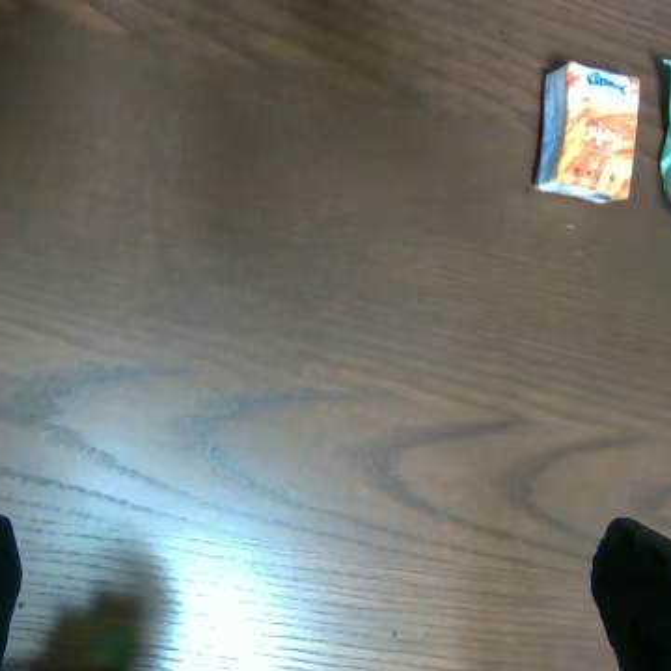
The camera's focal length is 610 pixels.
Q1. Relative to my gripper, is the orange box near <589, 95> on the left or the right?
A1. right

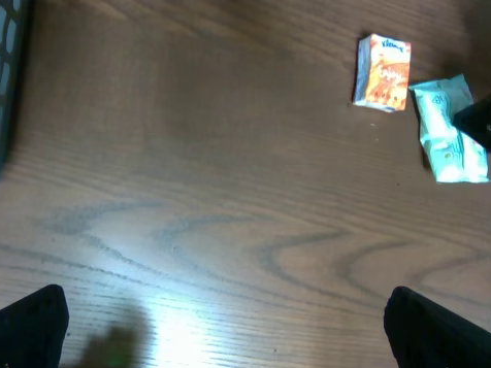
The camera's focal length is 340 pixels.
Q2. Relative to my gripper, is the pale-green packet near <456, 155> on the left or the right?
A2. right

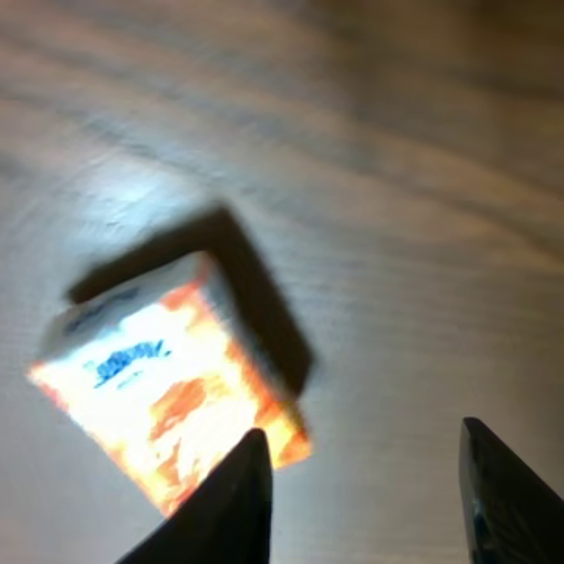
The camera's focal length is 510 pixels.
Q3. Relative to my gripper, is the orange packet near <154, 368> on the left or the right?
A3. left

